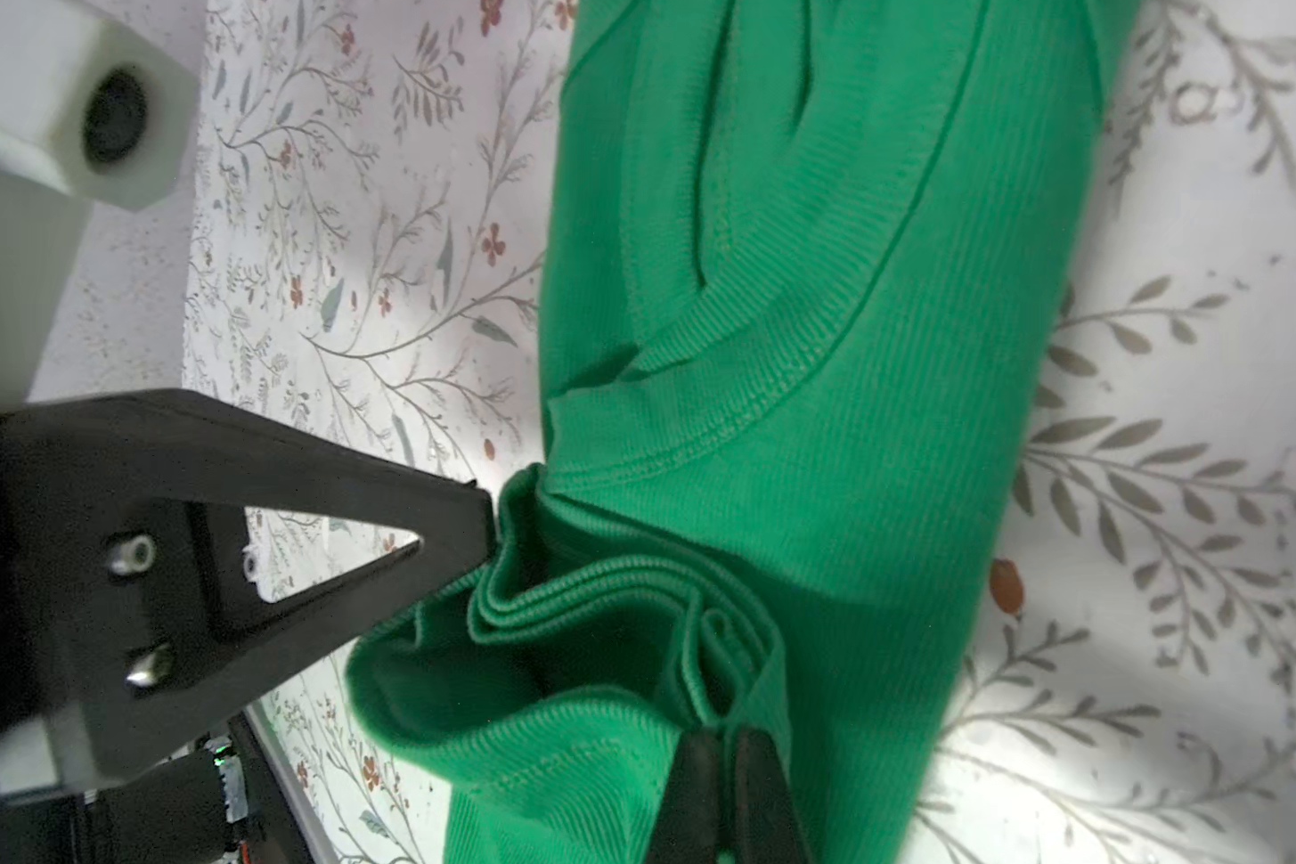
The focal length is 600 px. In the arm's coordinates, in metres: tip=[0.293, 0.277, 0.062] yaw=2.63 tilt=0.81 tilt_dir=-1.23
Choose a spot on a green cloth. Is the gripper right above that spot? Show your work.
Green cloth: at (837, 85)
Going straight down, the gripper lands at: (833, 690)
Error right in the picture ≈ 0.006 m
Error up in the picture ≈ 0.114 m
Picture right, in the arm's axes = (cos(yaw), sin(yaw)) = (cos(2.63), sin(2.63)) = (-0.872, 0.490)
Picture up, in the arm's axes = (-sin(yaw), cos(yaw)) = (-0.490, -0.872)
Move = error right · picture right + error up · picture up = 0.006 · (-0.872, 0.490) + 0.114 · (-0.490, -0.872) = (-0.061, -0.096) m
Target = tip + move = (0.293, 0.277) + (-0.061, -0.096) = (0.232, 0.181) m
Length of the move = √((-0.061)² + (-0.096)²) = 0.114 m
Lined up (within 0.02 m)? 0.114 ≥ 0.02, so no
